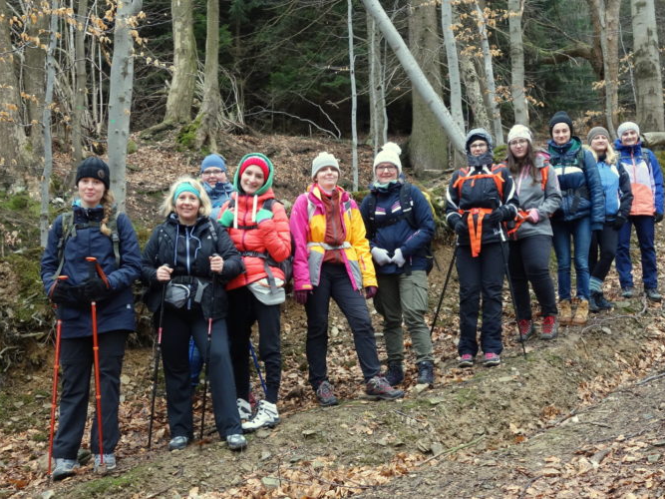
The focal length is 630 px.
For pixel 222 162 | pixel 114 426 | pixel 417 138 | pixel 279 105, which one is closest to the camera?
pixel 114 426

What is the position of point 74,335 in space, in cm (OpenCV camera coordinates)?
(-204, 68, 502)

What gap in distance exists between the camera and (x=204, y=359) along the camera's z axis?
5.19m

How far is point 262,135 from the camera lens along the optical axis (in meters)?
18.6

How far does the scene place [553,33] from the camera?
22047 mm

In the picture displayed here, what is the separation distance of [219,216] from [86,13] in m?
8.64

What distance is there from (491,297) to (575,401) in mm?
1267

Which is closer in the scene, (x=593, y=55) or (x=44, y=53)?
(x=44, y=53)

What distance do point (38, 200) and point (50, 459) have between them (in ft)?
21.5

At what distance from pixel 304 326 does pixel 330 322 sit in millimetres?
445

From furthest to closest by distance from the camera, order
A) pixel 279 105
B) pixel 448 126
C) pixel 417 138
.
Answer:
pixel 279 105
pixel 417 138
pixel 448 126

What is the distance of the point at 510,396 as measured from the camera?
5858 mm

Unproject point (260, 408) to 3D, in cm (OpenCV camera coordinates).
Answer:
(-61, 136, 544)

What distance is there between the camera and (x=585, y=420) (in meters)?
5.43

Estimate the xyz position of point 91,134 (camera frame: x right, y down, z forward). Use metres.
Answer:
(-5.70, -2.72, 15.03)

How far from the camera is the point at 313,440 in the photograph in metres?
5.14

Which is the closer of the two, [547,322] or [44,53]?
[547,322]

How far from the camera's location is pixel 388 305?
6.31m

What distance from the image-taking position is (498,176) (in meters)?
6.40

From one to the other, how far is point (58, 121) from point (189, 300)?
9920 mm

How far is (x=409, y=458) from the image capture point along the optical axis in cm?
510

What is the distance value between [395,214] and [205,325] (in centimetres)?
215

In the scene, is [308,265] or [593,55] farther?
[593,55]
